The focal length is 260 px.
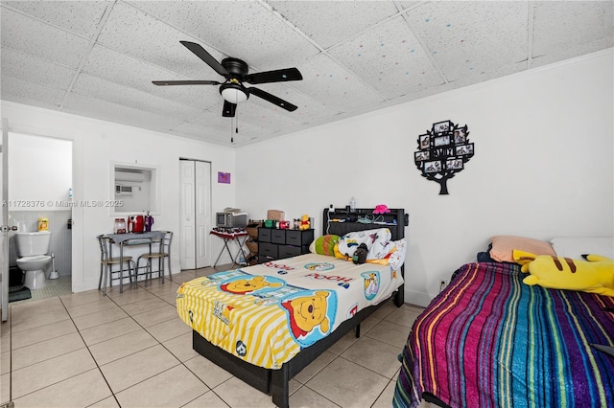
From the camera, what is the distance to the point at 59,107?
3.67 metres

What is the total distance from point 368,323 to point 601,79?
3.25 meters

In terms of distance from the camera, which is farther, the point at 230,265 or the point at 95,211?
the point at 230,265

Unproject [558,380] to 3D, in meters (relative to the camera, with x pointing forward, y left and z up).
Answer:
(1.00, -0.96, -0.67)

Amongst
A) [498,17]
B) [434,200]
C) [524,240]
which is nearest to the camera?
[498,17]

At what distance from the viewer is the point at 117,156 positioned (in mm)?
4395

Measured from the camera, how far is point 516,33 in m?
2.15

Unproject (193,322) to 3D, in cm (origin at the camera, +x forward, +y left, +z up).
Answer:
(213, 92, -96)

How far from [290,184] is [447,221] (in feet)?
8.97

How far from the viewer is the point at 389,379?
2018mm

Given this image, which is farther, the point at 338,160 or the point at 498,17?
the point at 338,160

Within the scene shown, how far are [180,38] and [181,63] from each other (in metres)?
0.39

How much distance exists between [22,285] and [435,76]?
21.5ft

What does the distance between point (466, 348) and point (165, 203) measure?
16.7 feet

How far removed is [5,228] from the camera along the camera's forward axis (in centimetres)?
288

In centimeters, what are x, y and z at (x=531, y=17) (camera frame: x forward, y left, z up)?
(198, -168, 140)

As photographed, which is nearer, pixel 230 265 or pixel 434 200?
pixel 434 200

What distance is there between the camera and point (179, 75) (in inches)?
111

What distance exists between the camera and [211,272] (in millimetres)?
5137

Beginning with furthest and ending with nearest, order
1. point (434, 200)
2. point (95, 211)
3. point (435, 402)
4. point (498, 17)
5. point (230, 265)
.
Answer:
point (230, 265)
point (95, 211)
point (434, 200)
point (498, 17)
point (435, 402)

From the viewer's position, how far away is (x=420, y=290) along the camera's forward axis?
3.48m

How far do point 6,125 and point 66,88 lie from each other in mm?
718

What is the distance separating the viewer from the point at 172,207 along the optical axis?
16.5 feet
